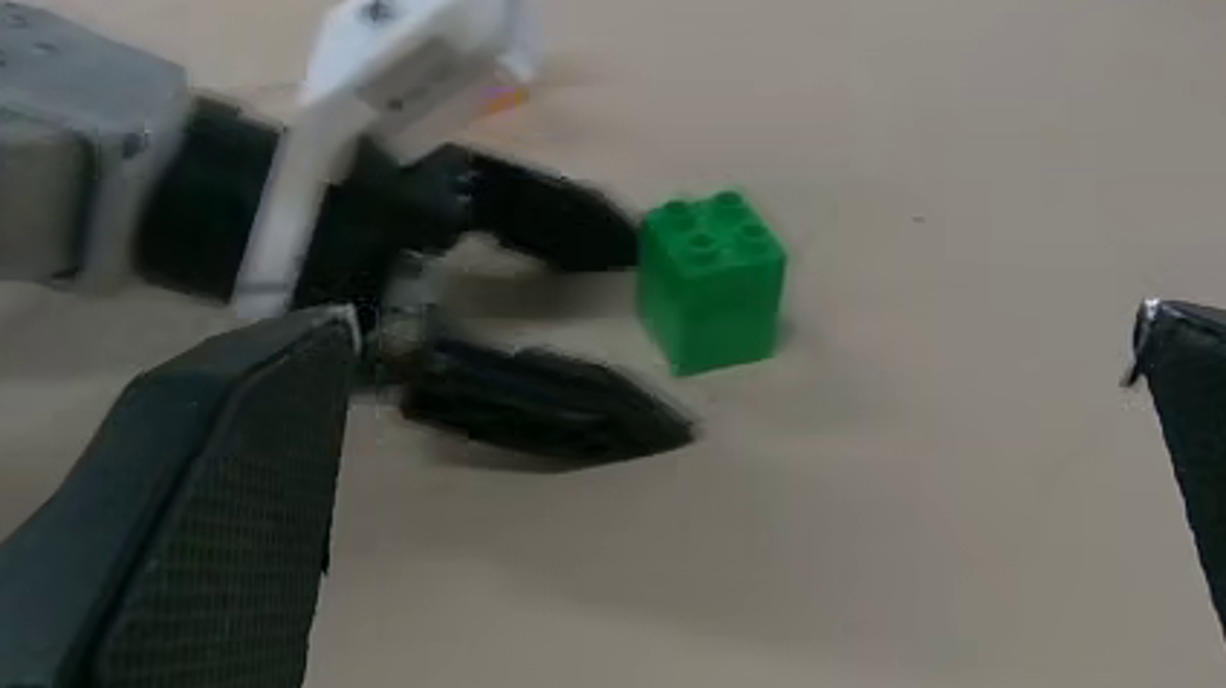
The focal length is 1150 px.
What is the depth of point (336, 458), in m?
0.10
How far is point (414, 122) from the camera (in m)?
0.24
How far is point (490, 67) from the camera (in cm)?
23.7
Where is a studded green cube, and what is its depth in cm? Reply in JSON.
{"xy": [715, 267], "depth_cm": 29.3}
